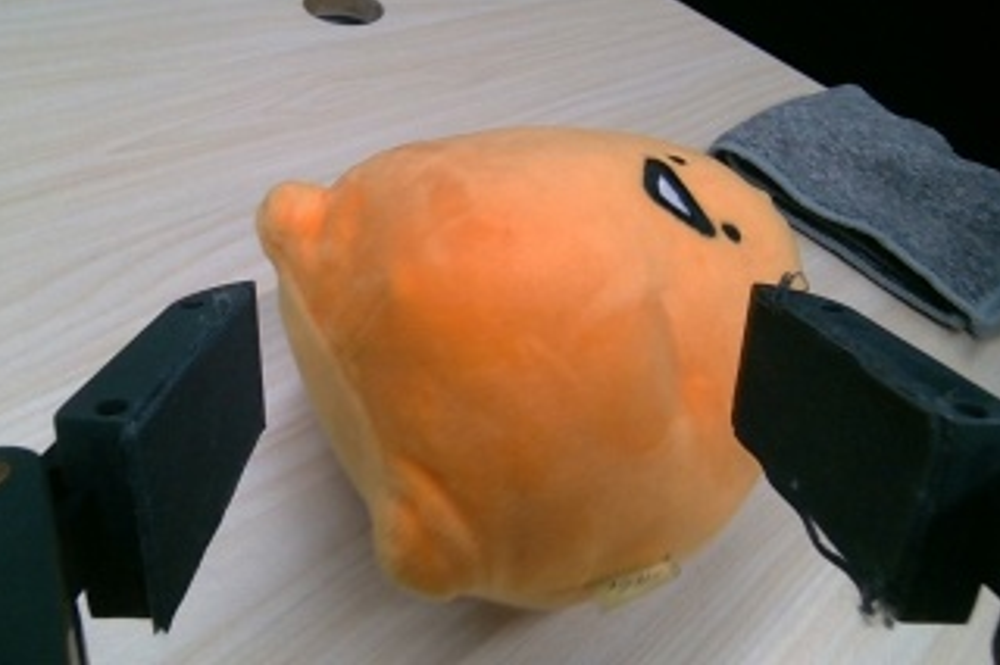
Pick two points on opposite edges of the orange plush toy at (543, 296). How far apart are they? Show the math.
Actual span ~ 11.5 cm
Edges: (497, 132), (628, 598)
Span in the image = sqrt((628 - 497)**2 + (598 - 132)**2) = 484 px
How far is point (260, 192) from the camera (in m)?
0.292
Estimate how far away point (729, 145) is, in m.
0.344
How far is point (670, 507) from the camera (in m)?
0.145
